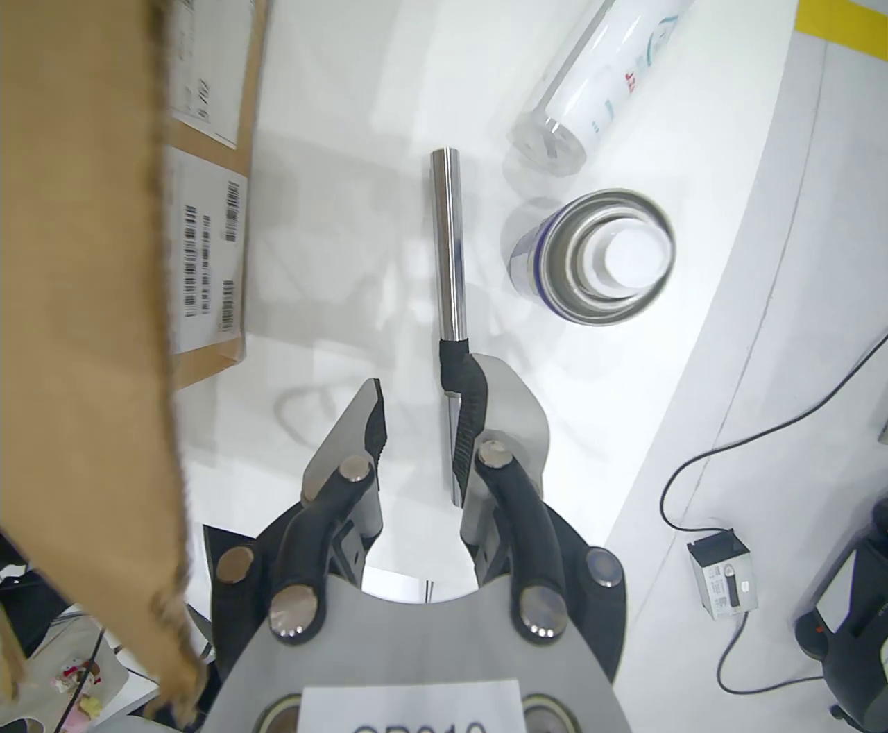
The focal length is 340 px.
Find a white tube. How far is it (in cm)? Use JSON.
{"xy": [603, 76], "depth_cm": 13.2}
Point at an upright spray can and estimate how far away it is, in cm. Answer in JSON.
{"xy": [590, 257], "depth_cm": 9.8}
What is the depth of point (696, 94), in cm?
15.8
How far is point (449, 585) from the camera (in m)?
0.291
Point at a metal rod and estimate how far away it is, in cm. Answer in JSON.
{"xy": [447, 243], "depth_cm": 19.5}
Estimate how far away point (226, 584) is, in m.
0.066
